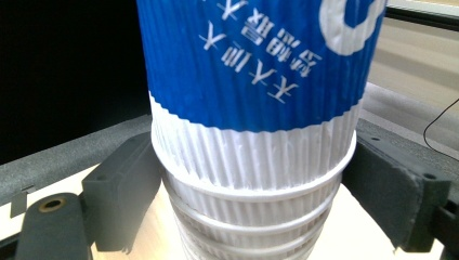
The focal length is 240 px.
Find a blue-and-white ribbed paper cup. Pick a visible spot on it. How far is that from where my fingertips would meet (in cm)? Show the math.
Where the fingertips would meet: pixel (247, 143), depth ≈ 11.2 cm
Blue-and-white ribbed paper cup: pixel (259, 63), depth ≈ 3.9 cm
Forward = object depth − fingertip depth = 3.9 − 11.2 = -7.3 cm
Right of the fingertips ≈ -0.4 cm
Down from the fingertips ≈ -1.8 cm
Total distance = √(forward² + right² + down²) = √((-7.3)² + (-0.4)² + (-1.8)²) = 7.5 cm
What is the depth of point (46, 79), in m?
1.089
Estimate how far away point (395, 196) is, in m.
0.071
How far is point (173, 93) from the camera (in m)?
0.048
